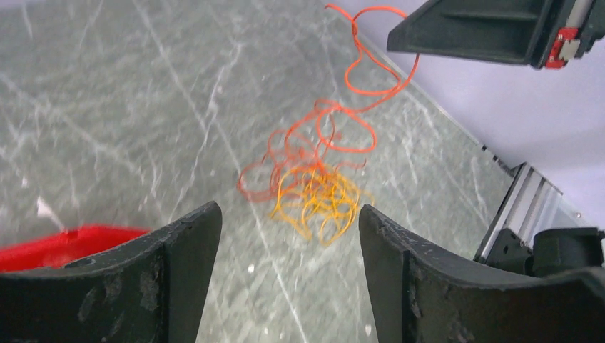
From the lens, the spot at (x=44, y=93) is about 38 centimeters away.
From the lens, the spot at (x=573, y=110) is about 52 centimeters away.
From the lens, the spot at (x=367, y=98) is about 56 centimeters away.
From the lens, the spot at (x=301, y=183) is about 43 centimeters away.
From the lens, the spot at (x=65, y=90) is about 39 centimeters away.
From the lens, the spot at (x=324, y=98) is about 52 centimeters away.
